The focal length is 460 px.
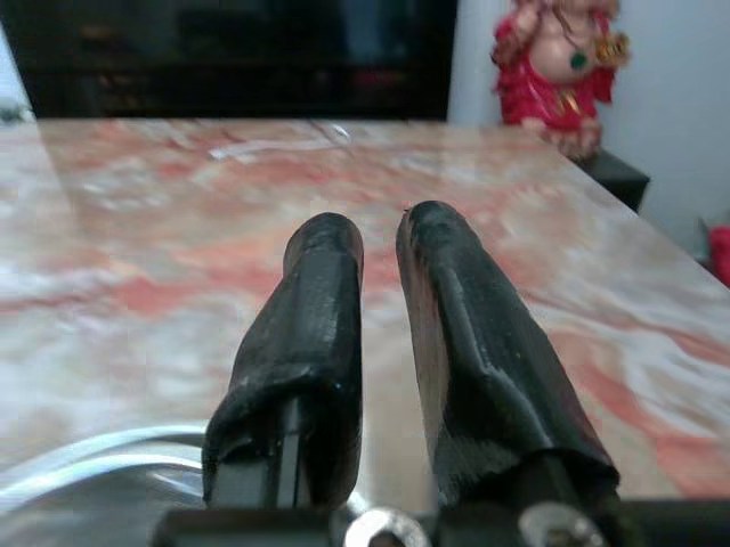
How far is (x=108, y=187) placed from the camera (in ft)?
1.713

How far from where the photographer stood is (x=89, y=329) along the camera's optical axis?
0.306 metres

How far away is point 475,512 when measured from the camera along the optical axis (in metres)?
0.064

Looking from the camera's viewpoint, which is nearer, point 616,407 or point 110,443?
point 110,443

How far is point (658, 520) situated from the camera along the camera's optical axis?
62 mm

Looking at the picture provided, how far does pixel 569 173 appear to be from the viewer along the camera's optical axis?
592 millimetres

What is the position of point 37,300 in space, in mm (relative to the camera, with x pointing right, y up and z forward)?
(-237, -23, 333)

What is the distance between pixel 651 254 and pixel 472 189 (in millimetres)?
199

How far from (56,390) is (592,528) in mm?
288

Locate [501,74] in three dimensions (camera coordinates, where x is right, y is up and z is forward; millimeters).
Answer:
(349, 491, 1157)

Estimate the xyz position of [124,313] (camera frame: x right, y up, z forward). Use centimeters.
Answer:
(-16.7, -3.2, 32.2)

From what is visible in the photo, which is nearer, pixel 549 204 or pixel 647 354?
pixel 647 354

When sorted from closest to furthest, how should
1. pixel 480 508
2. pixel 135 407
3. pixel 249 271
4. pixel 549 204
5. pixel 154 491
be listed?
pixel 480 508
pixel 154 491
pixel 135 407
pixel 249 271
pixel 549 204

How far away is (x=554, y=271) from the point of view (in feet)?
1.249

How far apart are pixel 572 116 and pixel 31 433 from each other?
4.027ft

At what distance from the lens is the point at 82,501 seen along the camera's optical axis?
0.163m

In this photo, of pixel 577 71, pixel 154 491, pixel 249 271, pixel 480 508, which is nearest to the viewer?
pixel 480 508

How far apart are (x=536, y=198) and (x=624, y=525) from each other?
49.8 cm

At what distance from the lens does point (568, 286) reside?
0.362 metres

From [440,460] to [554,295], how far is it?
30.0 centimetres

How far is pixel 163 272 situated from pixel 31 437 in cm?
15.8

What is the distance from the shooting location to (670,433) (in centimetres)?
24.3
